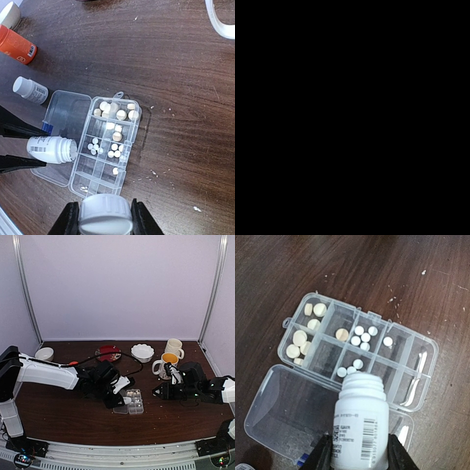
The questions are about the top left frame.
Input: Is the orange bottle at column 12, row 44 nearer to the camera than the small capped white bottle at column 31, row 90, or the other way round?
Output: The nearer one is the small capped white bottle.
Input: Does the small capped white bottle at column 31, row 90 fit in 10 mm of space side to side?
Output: no
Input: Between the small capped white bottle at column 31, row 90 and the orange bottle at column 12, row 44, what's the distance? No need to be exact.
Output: Close to 14 cm.
